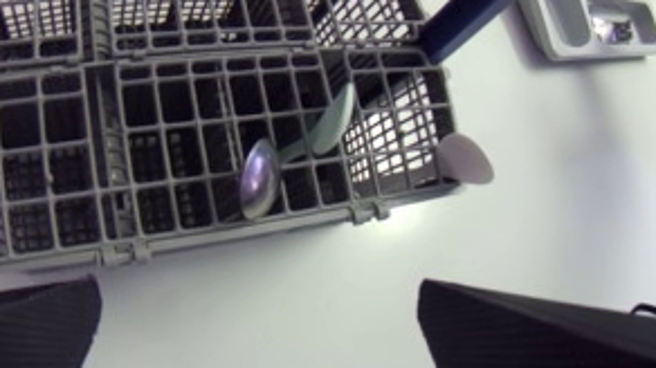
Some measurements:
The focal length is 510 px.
Could you figure out which of the spot at 311,108 and the spot at 28,360 is farther away?
My answer is the spot at 311,108.

Could you figure out which of the spot at 176,357 and the spot at 329,189 is farther away?
My answer is the spot at 176,357.

Could you figure out which of the spot at 365,63 and the spot at 558,279 is farther away?
My answer is the spot at 558,279.

